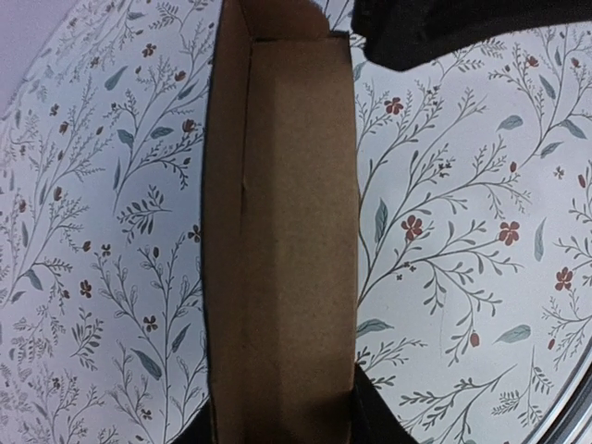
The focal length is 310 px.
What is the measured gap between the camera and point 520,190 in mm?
187

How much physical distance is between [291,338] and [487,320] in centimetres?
16.8

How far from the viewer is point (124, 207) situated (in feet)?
0.792

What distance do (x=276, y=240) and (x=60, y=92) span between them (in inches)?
14.35

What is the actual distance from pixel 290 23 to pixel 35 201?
1.111ft

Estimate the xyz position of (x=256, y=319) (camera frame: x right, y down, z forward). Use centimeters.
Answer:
(-1.1, 2.9, 8.7)

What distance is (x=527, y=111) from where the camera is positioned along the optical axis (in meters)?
0.191

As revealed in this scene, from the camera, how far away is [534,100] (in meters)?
0.191

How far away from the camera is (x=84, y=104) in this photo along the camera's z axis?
10.58 inches

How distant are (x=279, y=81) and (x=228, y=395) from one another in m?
0.092

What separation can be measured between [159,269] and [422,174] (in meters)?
0.206

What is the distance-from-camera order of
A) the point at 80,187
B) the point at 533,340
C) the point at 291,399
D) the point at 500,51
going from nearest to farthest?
the point at 291,399
the point at 533,340
the point at 500,51
the point at 80,187

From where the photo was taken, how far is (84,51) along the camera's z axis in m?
0.284

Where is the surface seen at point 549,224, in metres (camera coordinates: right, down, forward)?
(0.189, 0.005, 0.180)

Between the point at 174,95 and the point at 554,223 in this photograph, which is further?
the point at 174,95

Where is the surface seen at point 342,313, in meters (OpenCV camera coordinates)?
(0.014, 0.028, 0.087)

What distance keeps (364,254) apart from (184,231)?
0.132 metres

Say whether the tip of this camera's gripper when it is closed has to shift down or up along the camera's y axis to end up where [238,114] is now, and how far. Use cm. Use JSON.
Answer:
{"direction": "up", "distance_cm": 8.2}

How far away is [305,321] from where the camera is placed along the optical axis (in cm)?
8.7

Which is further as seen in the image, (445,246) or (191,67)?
(191,67)

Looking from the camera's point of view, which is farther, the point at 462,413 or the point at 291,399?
the point at 462,413

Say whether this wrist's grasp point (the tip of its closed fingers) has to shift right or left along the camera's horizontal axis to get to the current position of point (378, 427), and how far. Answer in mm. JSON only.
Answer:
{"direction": "right", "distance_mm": 19}

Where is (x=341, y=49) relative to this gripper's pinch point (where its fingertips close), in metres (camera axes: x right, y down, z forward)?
(0.016, -0.108, 0.001)

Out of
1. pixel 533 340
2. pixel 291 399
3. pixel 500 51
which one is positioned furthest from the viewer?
pixel 500 51

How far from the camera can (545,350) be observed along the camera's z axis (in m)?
0.169

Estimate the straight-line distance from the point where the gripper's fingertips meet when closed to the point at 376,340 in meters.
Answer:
0.119

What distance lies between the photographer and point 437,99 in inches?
8.11
